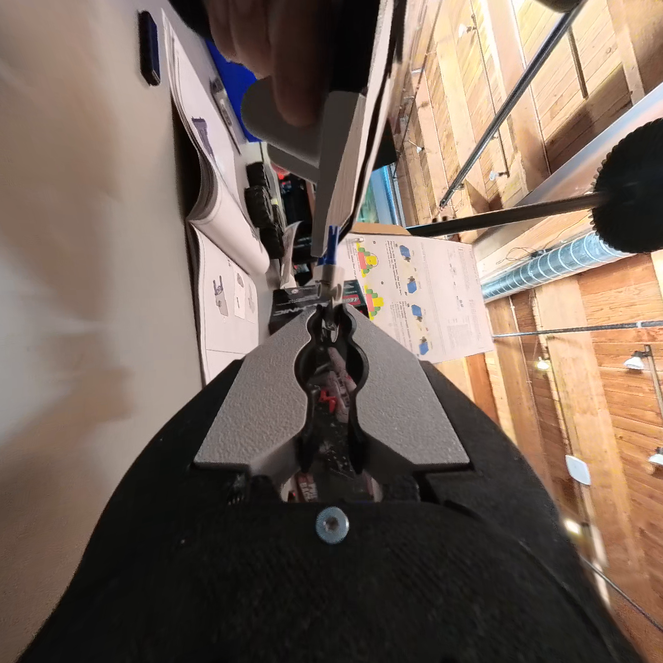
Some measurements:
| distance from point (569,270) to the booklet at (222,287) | 2902 millimeters |
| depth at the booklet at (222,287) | 238 millimeters |
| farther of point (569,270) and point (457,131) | point (457,131) |
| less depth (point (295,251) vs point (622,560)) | point (295,251) |
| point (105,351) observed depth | 119 millimeters |
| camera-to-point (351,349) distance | 103 millimeters |
